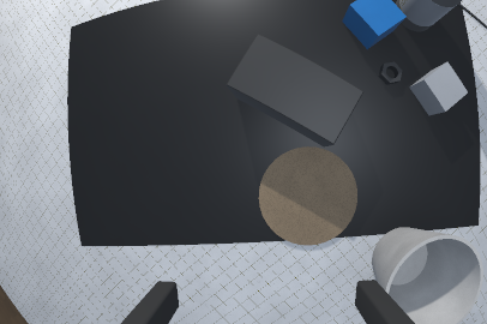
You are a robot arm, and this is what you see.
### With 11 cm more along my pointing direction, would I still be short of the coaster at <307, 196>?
Yep

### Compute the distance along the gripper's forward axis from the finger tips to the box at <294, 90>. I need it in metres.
Around 0.107 m

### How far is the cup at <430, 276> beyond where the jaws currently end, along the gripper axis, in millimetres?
Around 143 mm

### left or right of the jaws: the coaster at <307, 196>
Right

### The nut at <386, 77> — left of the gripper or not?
Nope

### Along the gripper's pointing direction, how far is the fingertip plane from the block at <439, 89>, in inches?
Around 4.8 in

